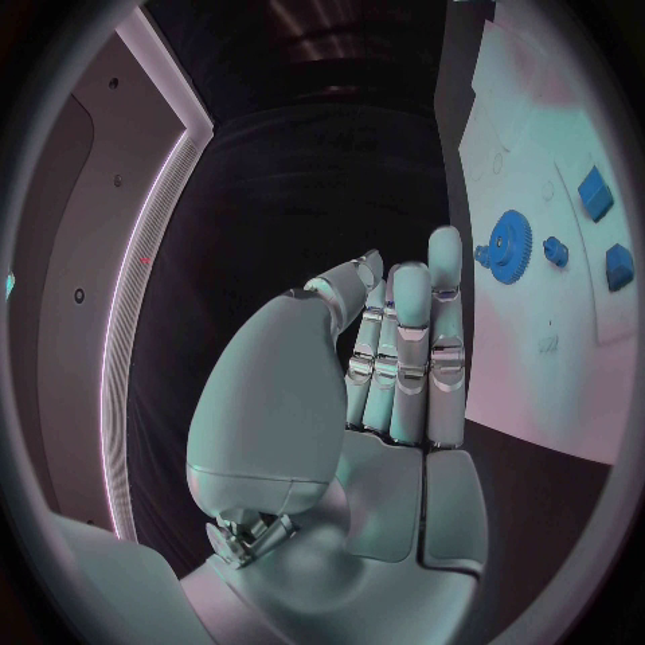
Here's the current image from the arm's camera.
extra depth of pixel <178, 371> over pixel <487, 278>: 53.9 cm
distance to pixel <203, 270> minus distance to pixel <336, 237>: 11.0 cm
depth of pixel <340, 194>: 70.6 cm
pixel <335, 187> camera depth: 71.8 cm
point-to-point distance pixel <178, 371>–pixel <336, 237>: 89.4 cm
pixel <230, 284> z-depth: 73.2 cm
